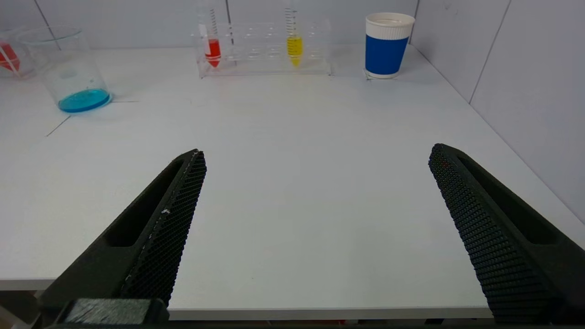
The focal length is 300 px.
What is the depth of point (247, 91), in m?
0.485
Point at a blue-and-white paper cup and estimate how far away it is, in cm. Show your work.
Position in the image: (389, 26)
Edge pixels: (366, 45), (406, 46)
Apparent size = sqrt((406 - 366)^2 + (46 - 45)^2) = 40 px
True size ≈ 6.3 cm
Depth = focal length * true size / apparent size = 300 * 6.3 / 40 = 47.2 cm
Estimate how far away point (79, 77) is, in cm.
42.1
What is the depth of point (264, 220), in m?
0.275
